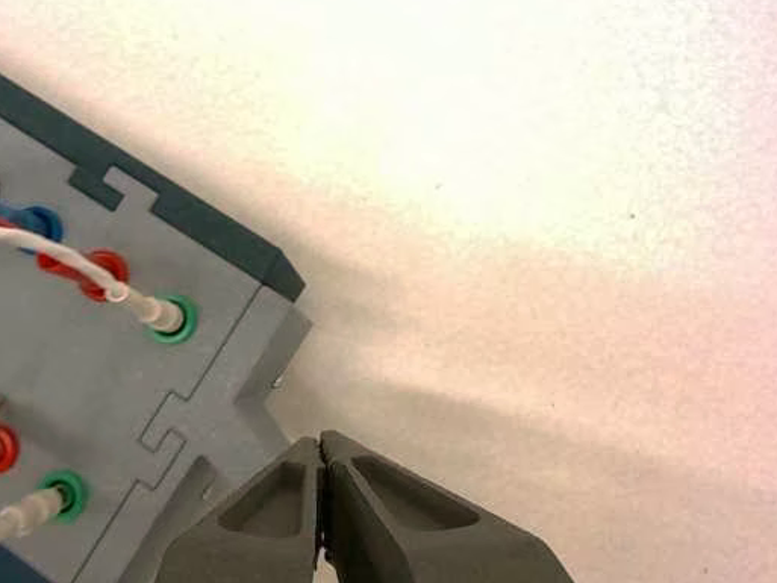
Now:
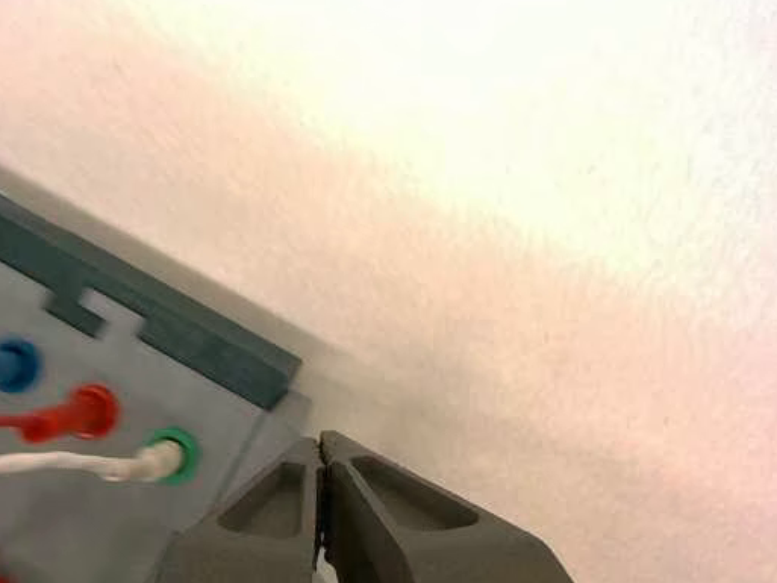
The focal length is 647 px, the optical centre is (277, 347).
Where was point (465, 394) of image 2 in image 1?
[356, 408]
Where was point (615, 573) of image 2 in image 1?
hidden
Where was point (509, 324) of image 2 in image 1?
[384, 335]
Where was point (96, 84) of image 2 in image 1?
out of view
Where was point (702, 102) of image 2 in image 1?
[521, 98]
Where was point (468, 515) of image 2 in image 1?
on the gripper
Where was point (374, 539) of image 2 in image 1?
on the gripper
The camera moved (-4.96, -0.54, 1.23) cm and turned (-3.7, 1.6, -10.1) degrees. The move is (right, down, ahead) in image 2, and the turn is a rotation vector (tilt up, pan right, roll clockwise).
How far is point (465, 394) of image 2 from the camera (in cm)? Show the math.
In image 1: (356, 408)
Lens distortion: small
With the camera's turn undone = (356, 408) rotated by (3.7, -1.6, 10.1) degrees = (329, 377)
Parallax in x = 329 − 465 = -136 px
Pixels from centre = 329 − 277 = 52 px
Depth = (focal length × move right − pixels from centre × move ahead) / parallax = (647 × (-4.96) − 52 × 1.23) / (-136) = (-3209.12 − 63.96) / (-136) = -3273.08 / (-136) = 24.1 cm
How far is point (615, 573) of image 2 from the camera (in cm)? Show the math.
In image 1: hidden, so can't triangulate
Estimated depth ≈ 23.5 cm
